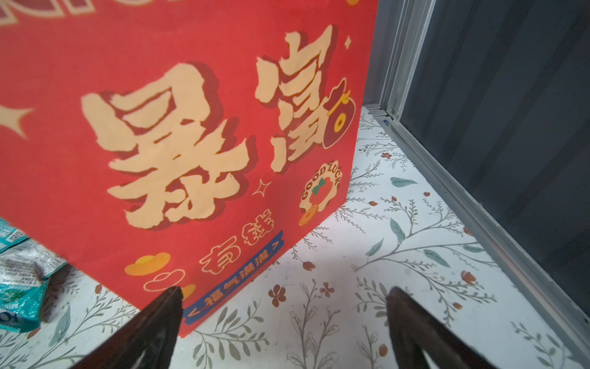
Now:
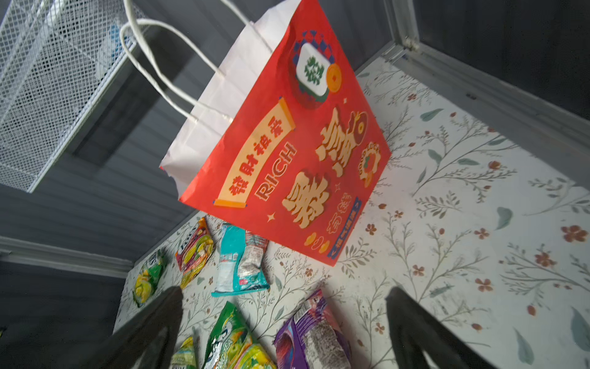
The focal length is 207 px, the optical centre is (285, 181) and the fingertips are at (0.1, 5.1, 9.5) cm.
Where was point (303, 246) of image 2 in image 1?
[123, 274]
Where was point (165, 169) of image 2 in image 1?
out of view
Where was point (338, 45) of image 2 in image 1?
out of view
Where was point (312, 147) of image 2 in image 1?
[257, 44]
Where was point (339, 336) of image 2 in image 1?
out of view
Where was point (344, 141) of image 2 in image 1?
[311, 112]
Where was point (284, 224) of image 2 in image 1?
[75, 181]
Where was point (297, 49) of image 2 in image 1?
out of view
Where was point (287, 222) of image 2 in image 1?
[87, 180]
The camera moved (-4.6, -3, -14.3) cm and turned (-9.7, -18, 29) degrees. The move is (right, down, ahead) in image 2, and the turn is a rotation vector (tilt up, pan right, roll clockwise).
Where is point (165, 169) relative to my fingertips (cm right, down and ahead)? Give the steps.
Match in image 1: out of view, so can't triangulate
Estimated depth ~ 24.8 cm
Right of the camera = (x - centre x) * depth / focal length = (165 - 285) * 24.8 / 207 = -14.4 cm
Down from the camera = (y - centre y) * depth / focal length = (169 - 181) * 24.8 / 207 = -1.4 cm
From the fingertips = (right, down, depth) - fingertips = (-14.4, -1.4, 24.8) - (0.1, 5.1, 9.5) = (-14.5, -6.5, 15.3) cm
Between the fingers? no
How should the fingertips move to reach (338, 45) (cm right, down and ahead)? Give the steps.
Match in image 1: out of view, so can't triangulate
Estimated depth ~ 21.8 cm
Right of the camera ~ 5.5 cm
Down from the camera ~ -13.3 cm
From the fingertips = (right, down, depth) - fingertips = (5.5, -13.3, 21.8) - (0.1, 5.1, 9.5) = (5.4, -18.4, 12.3) cm
Between the fingers? no
